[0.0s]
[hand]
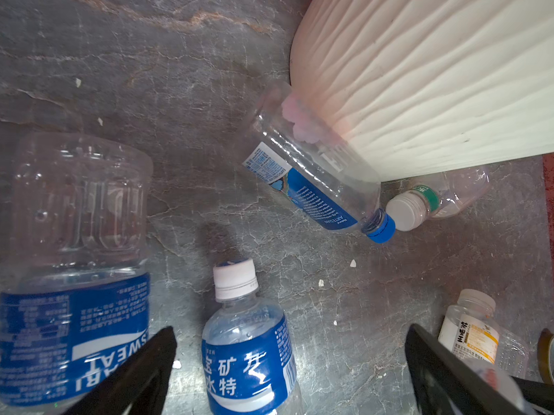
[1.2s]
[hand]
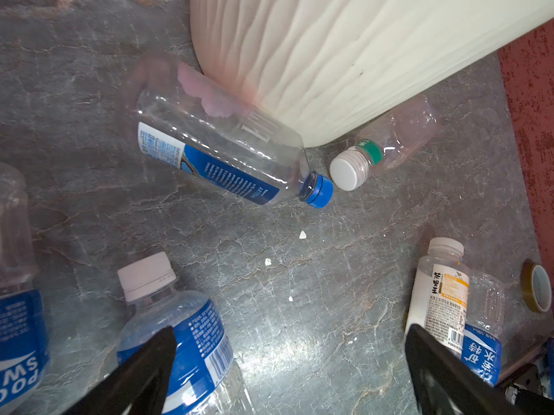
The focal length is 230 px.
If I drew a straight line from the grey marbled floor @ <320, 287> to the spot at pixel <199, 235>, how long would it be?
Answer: ~137 mm.
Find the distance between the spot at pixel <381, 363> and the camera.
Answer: ~274 mm.
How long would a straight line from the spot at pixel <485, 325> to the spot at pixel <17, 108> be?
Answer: ~494 mm.
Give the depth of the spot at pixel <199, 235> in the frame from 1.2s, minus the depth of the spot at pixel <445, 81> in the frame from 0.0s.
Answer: 84 mm.
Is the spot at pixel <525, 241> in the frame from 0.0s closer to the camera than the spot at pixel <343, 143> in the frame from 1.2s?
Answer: No.
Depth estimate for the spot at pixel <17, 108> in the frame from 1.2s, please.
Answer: ~180 mm.
